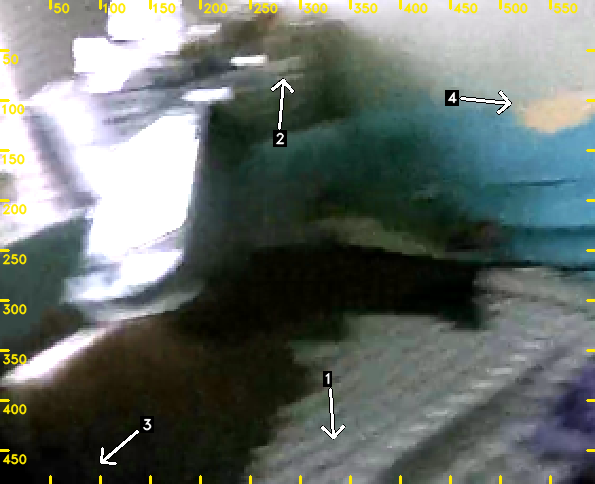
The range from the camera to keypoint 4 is 711 mm.
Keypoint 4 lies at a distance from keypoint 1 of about 447 mm.
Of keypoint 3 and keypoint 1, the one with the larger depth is keypoint 1.
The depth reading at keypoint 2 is 962 mm.
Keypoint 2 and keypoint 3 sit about 809 mm from each other.
